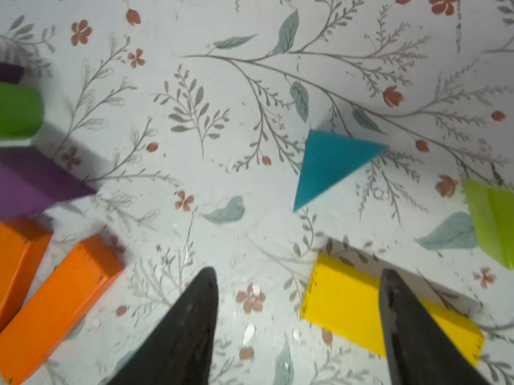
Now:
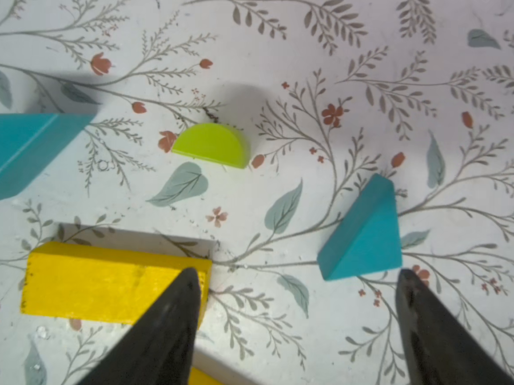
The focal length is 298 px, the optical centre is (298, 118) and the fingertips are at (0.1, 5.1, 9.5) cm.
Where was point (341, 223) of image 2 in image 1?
out of view
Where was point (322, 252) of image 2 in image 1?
out of view
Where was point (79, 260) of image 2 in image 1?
[362, 285]
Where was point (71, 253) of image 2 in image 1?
[355, 276]
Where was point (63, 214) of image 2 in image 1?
[334, 230]
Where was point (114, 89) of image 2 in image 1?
[401, 123]
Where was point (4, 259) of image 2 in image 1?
[276, 256]
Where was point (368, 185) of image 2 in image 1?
out of view
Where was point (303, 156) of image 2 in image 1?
out of view
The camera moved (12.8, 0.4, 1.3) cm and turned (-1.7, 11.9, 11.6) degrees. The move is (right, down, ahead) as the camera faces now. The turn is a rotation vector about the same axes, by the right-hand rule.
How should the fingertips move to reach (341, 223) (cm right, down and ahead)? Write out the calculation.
In image 1: out of view, so can't triangulate
Depth: about 17.6 cm
Right of the camera: about 2.6 cm
Down from the camera: about 5.8 cm
From the fingertips = (right, down, depth) - fingertips = (2.6, 5.8, 17.6) - (0.1, 5.1, 9.5) = (2.5, 0.7, 8.1) cm
Between the fingers? no
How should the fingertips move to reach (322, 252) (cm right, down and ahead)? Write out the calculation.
In image 1: out of view, so can't triangulate
Depth: about 17.3 cm
Right of the camera: about 1.4 cm
Down from the camera: about 7.3 cm
From the fingertips = (right, down, depth) - fingertips = (1.4, 7.3, 17.3) - (0.1, 5.1, 9.5) = (1.3, 2.2, 7.8) cm
Between the fingers? no
